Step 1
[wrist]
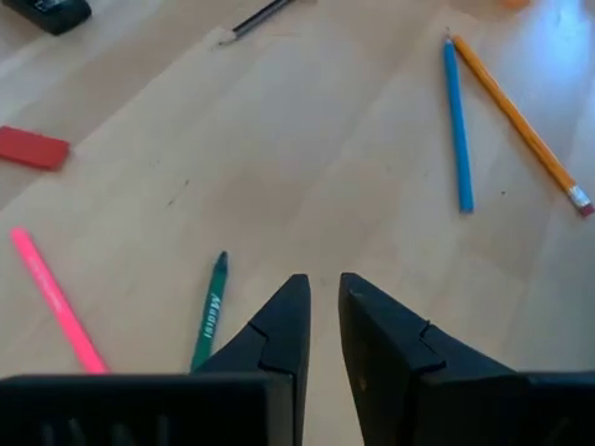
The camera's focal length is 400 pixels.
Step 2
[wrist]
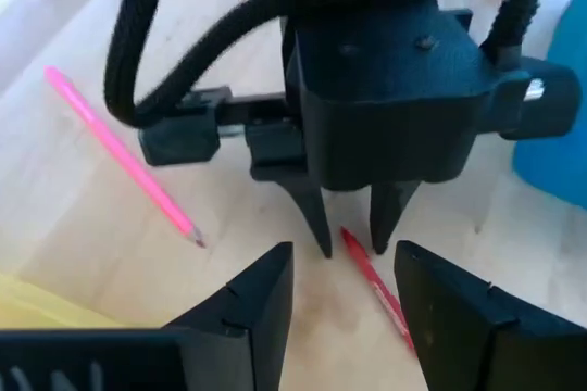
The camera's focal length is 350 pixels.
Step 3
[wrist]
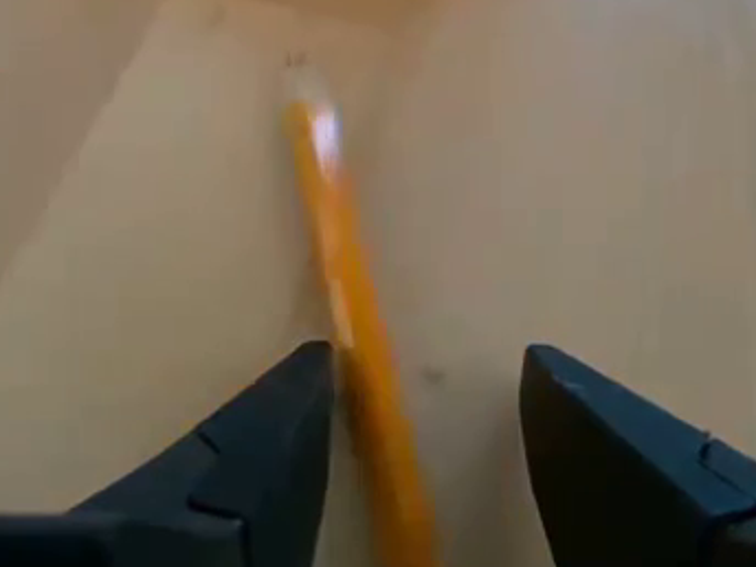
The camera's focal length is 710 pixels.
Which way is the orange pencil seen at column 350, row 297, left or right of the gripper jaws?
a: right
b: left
b
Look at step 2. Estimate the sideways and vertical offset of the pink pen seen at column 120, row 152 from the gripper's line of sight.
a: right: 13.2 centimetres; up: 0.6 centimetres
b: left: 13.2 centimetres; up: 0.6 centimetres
b
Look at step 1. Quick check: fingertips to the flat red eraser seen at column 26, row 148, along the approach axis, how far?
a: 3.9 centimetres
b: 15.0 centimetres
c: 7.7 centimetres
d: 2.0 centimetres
b
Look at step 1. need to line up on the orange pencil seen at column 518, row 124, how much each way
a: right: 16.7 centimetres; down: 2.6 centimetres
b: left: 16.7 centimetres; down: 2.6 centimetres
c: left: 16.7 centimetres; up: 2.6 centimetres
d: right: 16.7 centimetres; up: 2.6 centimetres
d
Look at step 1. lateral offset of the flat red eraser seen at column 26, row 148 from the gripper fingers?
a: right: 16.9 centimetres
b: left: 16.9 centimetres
b
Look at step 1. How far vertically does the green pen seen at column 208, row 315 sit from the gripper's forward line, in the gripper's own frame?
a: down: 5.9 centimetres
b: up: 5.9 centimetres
a
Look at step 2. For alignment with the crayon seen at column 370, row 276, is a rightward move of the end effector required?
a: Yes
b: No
a
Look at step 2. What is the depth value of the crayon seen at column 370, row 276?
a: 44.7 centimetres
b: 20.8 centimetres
b
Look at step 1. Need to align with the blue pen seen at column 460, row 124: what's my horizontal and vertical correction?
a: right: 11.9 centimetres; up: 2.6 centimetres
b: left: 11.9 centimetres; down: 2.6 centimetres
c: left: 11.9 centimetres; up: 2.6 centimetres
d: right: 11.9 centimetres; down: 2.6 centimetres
a
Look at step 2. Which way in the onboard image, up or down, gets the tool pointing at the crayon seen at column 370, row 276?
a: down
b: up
a
